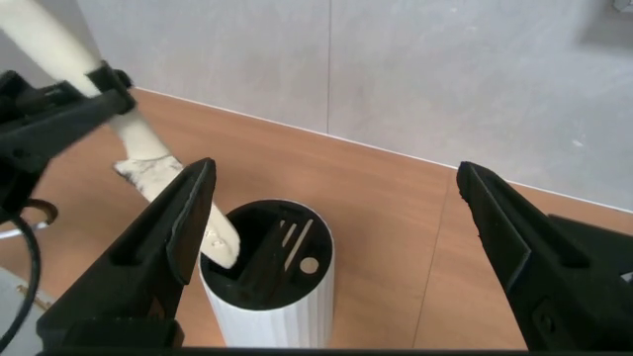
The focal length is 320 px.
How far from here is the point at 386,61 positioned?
0.589 meters

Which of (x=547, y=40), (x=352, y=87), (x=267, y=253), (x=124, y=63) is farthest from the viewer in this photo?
(x=124, y=63)

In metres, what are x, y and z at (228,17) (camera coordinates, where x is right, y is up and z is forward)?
(-0.180, 0.334, 0.672)

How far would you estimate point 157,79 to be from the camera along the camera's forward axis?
889mm

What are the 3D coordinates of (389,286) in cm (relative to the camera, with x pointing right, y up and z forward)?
(11.8, -17.4, 51.4)

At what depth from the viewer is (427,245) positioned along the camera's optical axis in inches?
22.49

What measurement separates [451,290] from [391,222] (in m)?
0.156

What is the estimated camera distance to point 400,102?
62.7 centimetres

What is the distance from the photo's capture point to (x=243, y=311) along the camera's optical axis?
0.307 metres

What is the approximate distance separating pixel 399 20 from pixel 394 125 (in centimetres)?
20.1

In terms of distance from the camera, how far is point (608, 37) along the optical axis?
43.8cm

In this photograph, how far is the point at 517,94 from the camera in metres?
0.529

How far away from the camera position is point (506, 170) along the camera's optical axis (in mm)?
621

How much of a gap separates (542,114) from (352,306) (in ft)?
1.451

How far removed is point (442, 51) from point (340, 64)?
0.188 m

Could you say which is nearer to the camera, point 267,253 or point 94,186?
point 267,253

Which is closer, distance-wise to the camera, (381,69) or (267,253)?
(267,253)

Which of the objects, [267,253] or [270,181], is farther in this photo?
[270,181]

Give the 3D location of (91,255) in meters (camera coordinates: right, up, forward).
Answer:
(-0.396, -0.139, 0.567)

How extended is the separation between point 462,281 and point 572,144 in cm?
30.0

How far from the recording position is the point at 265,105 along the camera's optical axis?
2.559 feet

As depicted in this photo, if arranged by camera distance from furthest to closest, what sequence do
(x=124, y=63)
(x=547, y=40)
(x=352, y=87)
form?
(x=124, y=63) → (x=352, y=87) → (x=547, y=40)

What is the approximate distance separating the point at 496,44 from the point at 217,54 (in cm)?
57.0
